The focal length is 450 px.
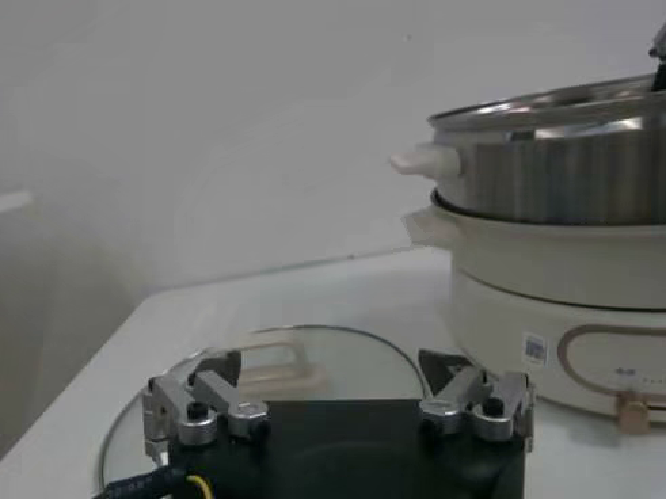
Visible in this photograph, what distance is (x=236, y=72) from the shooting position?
0.665 meters

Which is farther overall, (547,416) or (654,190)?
(547,416)

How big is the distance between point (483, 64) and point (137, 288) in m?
0.662

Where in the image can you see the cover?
[278, 364]

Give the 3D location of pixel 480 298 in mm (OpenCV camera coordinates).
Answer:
(120, 40, 369)

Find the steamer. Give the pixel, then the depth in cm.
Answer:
(589, 156), 26.7 cm

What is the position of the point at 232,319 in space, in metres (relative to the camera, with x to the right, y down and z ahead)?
(-0.135, 0.093, 0.589)

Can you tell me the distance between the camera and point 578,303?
0.996 ft

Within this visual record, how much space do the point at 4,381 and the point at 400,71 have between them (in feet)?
2.934

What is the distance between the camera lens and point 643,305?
28.2 cm

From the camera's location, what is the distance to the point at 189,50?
2.147 feet

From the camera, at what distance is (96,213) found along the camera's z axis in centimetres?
71.7

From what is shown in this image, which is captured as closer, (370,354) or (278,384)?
(278,384)

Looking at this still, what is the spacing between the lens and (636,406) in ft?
0.966

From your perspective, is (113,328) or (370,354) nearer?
(370,354)

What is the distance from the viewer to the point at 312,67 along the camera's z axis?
66.6 centimetres

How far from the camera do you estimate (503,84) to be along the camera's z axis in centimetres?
68.0

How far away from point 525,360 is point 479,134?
0.171 metres

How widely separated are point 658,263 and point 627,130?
81 mm
